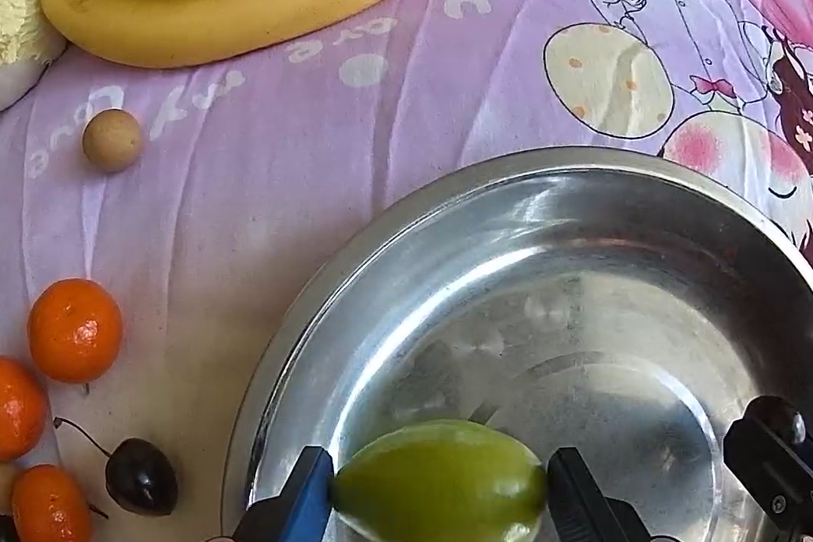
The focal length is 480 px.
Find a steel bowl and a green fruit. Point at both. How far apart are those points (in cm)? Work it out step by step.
Steel bowl: pixel (595, 206), depth: about 14.4 cm
Green fruit: pixel (443, 501), depth: about 9.7 cm
Difference in the image plane: about 9.1 cm
Depth difference = 14.4 - 9.7 = 4.7 cm
Total distance = sqrt(difference in the image plane^2 + depth difference^2) = sqrt(9.1^2 + 4.7^2) = 10.2 cm
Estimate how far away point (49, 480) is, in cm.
12.1
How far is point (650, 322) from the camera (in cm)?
16.1
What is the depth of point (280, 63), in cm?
16.1
